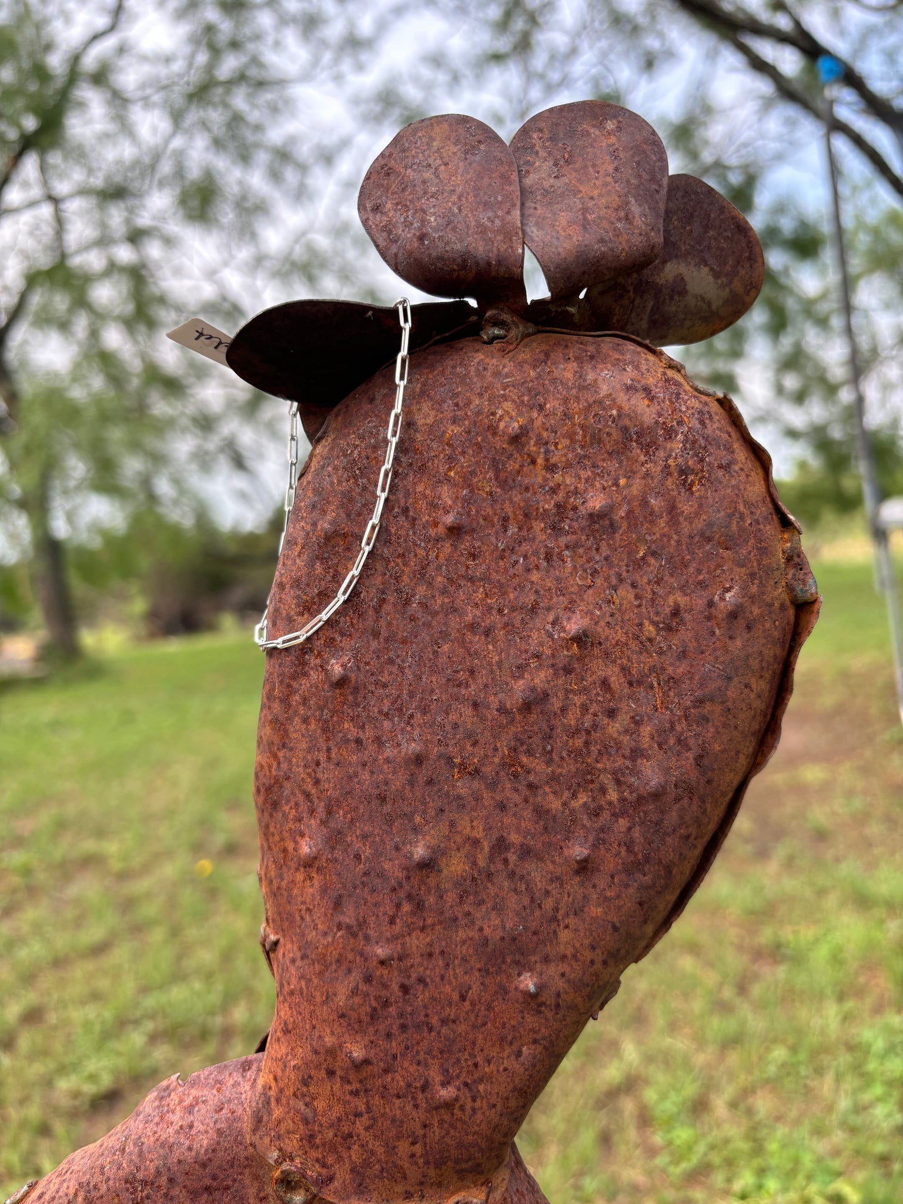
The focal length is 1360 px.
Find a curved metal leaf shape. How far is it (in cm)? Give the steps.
Pixel: (333, 347)
Edge pixels: (234, 371), (474, 313)
Apparent span = sqrt((474 - 234)**2 + (371 - 313)**2) = 247 px
Real span ~ 9.1 cm
Distance = focal length * real span / apparent span = 1360 * 9.1 / 247 = 50.1 cm
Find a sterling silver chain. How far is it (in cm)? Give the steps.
Pixel: (377, 509)
Edge pixels: (290, 646), (408, 303)
Apparent span = sqrt((408 - 290)**2 + (646 - 303)**2) = 363 px
Real span ~ 12.9 cm
Distance = focal length * real span / apparent span = 1360 * 12.9 / 363 = 48.3 cm
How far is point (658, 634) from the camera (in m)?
0.46
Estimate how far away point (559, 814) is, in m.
0.47
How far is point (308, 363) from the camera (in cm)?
50.6
